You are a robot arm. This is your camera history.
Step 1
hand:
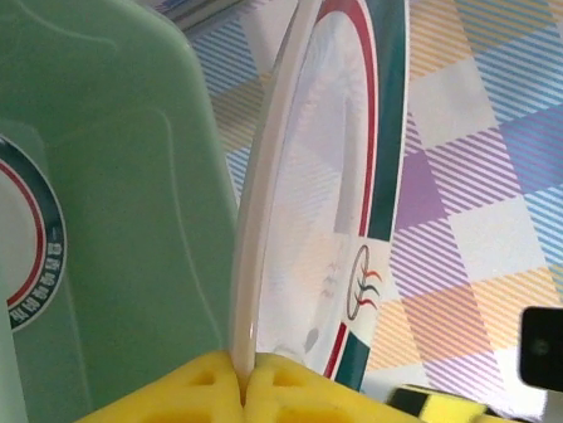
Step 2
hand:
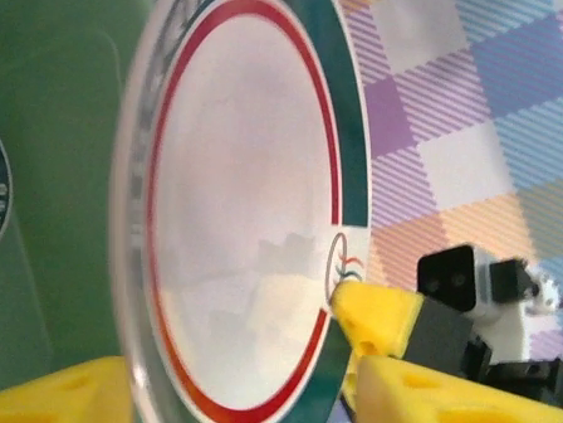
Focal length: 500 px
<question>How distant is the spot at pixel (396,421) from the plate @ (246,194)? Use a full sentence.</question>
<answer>The plate @ (246,194) and the spot at pixel (396,421) are 11 centimetres apart.</answer>
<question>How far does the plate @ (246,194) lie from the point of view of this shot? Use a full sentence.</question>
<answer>The plate @ (246,194) lies at roughly 18 centimetres from the camera.</answer>
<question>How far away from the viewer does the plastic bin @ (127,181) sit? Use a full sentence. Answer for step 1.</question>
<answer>In camera coordinates, the plastic bin @ (127,181) has a depth of 46 centimetres.</answer>
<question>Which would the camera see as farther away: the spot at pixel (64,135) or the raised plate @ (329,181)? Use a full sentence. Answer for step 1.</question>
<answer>Given the spot at pixel (64,135) and the raised plate @ (329,181), the farther one from the lens is the spot at pixel (64,135).</answer>
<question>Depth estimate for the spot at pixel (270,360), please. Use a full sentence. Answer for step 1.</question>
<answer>The estimated depth of the spot at pixel (270,360) from the camera is 9 centimetres.</answer>
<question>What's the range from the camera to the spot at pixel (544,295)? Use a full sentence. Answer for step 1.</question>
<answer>The camera depth at the spot at pixel (544,295) is 61 centimetres.</answer>
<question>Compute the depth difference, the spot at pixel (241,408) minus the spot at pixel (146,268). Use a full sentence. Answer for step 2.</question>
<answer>From the camera, the spot at pixel (241,408) is more distant than the spot at pixel (146,268) by 6 centimetres.</answer>
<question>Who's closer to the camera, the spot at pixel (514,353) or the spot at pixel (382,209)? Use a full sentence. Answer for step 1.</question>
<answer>From the camera's viewpoint, the closer of the spot at pixel (514,353) and the spot at pixel (382,209) is the spot at pixel (382,209).</answer>
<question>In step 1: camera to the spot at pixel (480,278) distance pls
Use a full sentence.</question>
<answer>From where the picture was taken, the spot at pixel (480,278) is about 63 centimetres away.</answer>
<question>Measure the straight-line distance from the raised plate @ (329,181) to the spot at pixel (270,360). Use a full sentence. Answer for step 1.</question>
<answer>The actual distance between the raised plate @ (329,181) and the spot at pixel (270,360) is close to 11 centimetres.</answer>
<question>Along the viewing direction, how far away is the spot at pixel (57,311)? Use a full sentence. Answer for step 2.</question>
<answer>The distance between the lens and the spot at pixel (57,311) is 44 centimetres.</answer>
